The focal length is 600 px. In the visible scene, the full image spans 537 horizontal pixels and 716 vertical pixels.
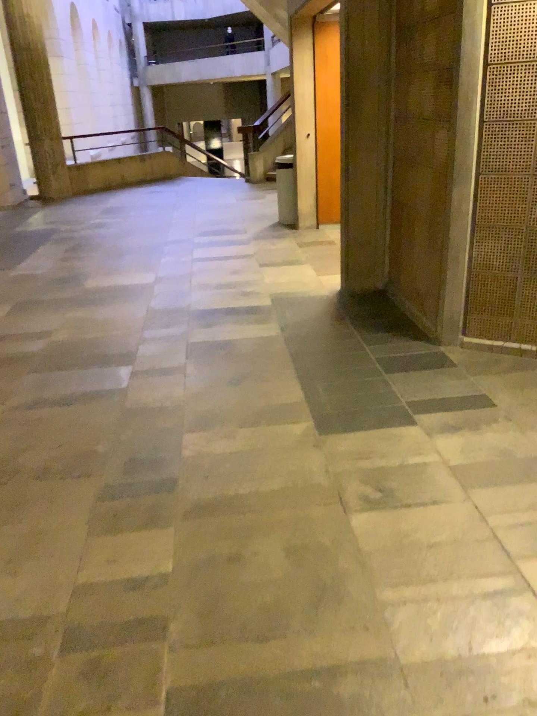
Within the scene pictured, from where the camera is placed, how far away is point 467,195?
9.94 ft

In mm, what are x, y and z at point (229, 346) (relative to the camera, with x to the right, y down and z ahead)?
(-229, -20, 3598)

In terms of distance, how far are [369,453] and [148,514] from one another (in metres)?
0.92

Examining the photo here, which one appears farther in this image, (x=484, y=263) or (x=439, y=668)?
(x=484, y=263)

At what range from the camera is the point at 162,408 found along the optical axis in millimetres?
2906

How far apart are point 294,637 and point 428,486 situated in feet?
2.77

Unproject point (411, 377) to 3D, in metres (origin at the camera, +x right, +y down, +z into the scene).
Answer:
(0.75, 0.14, 3.10)

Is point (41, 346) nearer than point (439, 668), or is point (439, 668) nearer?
point (439, 668)

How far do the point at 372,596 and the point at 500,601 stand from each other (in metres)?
0.36

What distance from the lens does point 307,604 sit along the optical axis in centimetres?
174

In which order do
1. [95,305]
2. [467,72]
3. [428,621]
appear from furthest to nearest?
[95,305]
[467,72]
[428,621]

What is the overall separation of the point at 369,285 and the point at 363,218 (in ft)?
1.63

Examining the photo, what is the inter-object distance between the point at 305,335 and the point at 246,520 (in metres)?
1.78

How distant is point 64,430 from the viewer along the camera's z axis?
9.10ft

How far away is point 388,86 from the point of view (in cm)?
388

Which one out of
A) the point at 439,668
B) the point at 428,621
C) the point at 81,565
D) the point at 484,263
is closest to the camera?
the point at 439,668

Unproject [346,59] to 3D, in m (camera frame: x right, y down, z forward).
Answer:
(0.53, -1.95, 3.98)

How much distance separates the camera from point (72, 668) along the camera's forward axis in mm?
1576

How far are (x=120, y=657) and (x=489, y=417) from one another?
1830 mm

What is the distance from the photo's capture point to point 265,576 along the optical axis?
1.85 metres

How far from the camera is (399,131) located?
150 inches

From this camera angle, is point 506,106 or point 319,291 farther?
point 319,291

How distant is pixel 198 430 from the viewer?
2693 mm
